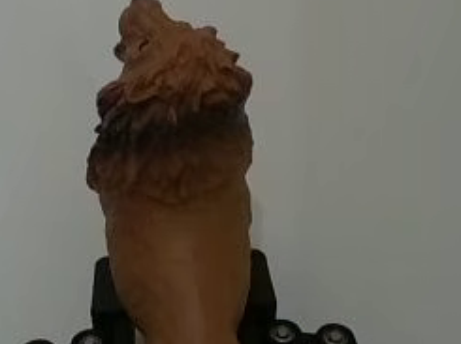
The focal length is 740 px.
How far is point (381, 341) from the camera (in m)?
0.188
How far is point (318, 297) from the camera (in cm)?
19.3
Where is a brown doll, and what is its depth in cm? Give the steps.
Position in the image: (172, 151)
Edge pixels: (104, 212), (249, 212)
Size in the image = 249 − 104 = 145 px
Actual size ≈ 3.0 cm
Distance from the camera = focal length × actual size ÷ size in the image = 740 × 3.0 ÷ 145 = 15.3 cm
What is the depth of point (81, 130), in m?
0.214
